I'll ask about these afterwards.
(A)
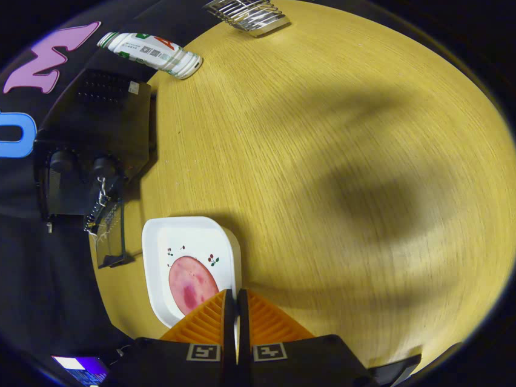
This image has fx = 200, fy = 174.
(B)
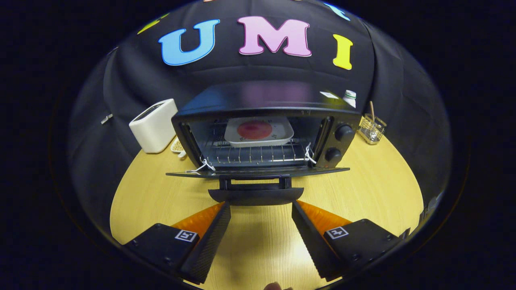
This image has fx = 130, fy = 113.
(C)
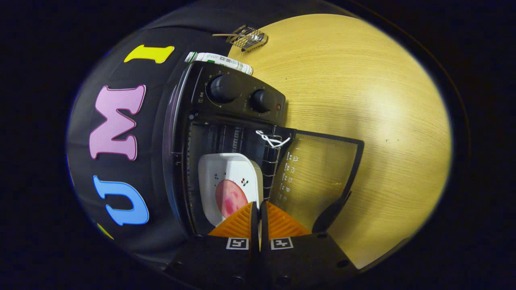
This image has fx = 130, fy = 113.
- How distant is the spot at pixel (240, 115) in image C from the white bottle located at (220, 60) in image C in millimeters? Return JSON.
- {"estimate_mm": 232}
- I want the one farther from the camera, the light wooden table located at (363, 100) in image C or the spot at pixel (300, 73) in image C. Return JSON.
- {"estimate": "spot at pixel (300, 73) in image C"}
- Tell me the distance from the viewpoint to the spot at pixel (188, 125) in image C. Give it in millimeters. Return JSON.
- {"estimate_mm": 125}
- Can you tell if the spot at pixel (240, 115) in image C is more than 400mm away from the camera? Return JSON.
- {"estimate": false}
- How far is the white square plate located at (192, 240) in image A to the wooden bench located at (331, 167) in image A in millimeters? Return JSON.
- {"estimate_mm": 154}
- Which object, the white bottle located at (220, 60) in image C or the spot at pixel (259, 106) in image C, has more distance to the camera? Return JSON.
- {"estimate": "white bottle located at (220, 60) in image C"}
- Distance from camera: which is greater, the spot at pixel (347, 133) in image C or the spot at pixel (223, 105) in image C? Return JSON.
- {"estimate": "spot at pixel (347, 133) in image C"}
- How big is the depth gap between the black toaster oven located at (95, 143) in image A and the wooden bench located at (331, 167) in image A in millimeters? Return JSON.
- {"estimate_mm": 53}
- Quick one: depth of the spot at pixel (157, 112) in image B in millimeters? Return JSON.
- {"estimate_mm": 333}
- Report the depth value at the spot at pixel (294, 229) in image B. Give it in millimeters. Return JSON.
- {"estimate_mm": 198}
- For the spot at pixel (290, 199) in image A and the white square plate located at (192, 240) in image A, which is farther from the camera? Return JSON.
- {"estimate": "white square plate located at (192, 240) in image A"}
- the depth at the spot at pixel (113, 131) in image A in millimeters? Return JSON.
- {"estimate_mm": 216}
